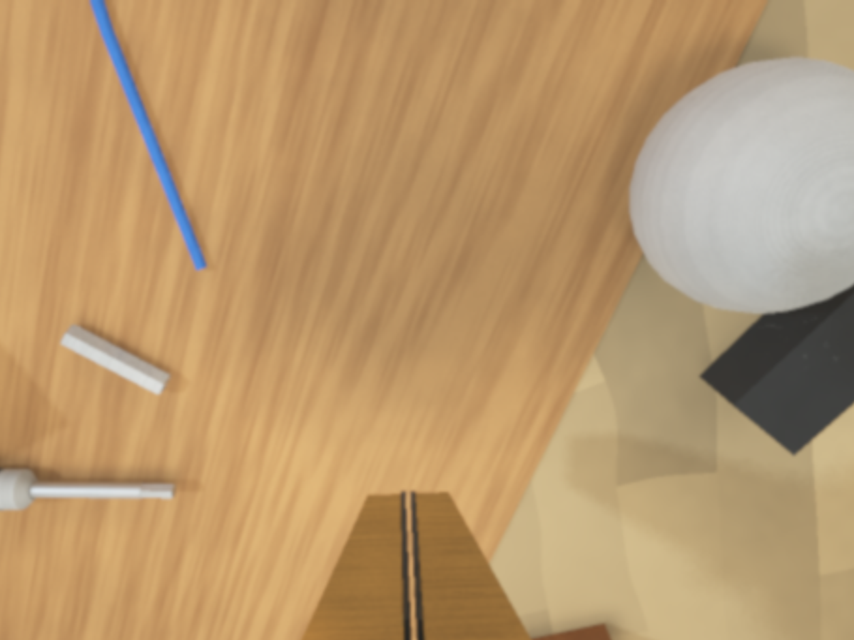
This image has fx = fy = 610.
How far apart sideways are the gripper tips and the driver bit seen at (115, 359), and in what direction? 8.6 cm to the left
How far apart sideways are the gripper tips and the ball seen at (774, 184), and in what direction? 7.1 cm to the right
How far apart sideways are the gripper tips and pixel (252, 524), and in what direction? 5.2 cm to the left
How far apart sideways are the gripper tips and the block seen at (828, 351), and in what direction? 11.7 cm to the right
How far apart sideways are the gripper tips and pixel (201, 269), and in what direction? 5.9 cm to the left
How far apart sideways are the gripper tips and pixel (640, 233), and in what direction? 5.7 cm to the right
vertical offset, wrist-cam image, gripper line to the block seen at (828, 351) 2.0 cm up
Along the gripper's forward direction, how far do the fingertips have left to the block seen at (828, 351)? 4.8 cm
